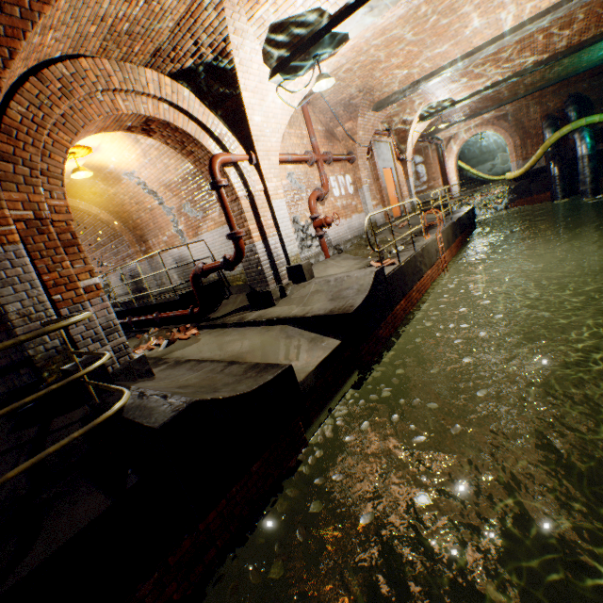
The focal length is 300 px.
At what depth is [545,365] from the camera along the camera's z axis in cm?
996

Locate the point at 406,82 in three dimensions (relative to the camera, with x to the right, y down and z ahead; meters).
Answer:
(3.01, -6.27, 8.62)

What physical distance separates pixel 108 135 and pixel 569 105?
2248cm

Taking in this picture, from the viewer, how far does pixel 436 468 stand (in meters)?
6.82

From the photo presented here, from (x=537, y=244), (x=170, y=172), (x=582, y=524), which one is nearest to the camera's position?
(x=582, y=524)

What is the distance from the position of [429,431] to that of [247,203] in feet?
23.0

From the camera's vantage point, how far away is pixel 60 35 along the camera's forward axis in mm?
3727

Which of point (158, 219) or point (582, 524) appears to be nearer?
point (582, 524)

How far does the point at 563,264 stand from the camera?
17.2 metres

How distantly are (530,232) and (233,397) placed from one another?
863 inches

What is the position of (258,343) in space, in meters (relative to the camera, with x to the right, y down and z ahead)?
(-0.75, 0.74, 5.31)

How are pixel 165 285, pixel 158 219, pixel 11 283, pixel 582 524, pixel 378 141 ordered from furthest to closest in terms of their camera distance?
pixel 378 141, pixel 165 285, pixel 158 219, pixel 582 524, pixel 11 283

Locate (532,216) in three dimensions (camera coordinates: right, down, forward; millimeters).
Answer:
(13893, -5122, 18109)

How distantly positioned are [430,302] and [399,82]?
249 inches

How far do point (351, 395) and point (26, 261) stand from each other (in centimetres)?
495

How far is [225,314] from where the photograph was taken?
25.9 ft

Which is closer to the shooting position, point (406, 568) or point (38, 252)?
point (38, 252)

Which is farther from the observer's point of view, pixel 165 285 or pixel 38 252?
pixel 165 285

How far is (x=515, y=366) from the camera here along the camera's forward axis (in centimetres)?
1016

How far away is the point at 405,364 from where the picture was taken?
22.3 ft

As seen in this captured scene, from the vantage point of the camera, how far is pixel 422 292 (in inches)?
322

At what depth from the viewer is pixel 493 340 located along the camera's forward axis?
38.3 ft

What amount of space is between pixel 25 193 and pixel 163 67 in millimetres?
3212
